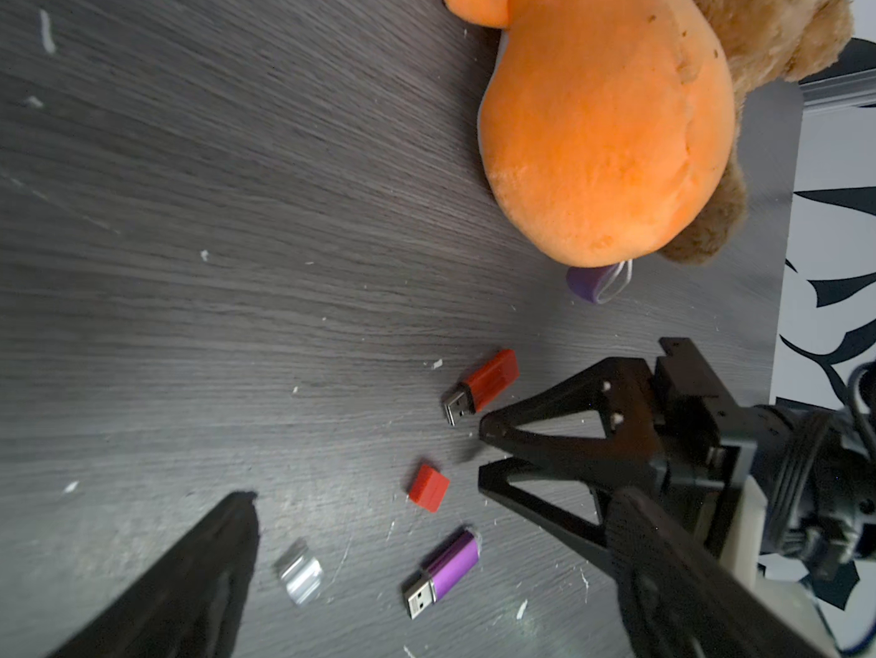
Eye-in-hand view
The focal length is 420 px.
(1) Operator check: the red plastic USB drive left or right of TCP?
Solution: right
(2) What's the remaining forward stroke to the red plastic USB drive?
Solution: 10.8 centimeters
